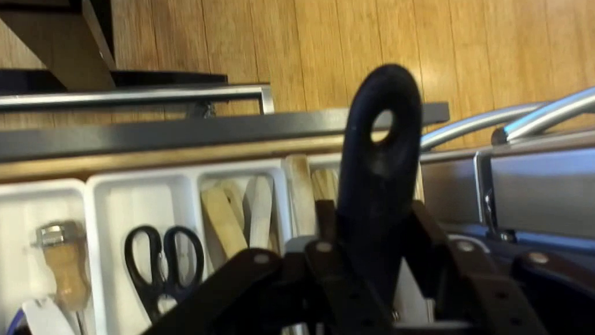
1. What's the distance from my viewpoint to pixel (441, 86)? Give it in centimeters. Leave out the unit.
148.2
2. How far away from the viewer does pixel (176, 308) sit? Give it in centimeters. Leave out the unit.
9.7
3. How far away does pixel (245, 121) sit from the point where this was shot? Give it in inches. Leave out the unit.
14.2
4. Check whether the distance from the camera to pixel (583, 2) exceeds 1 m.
yep
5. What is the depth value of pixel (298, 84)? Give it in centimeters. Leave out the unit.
132.1
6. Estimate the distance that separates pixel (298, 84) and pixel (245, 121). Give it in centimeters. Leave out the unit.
98.4
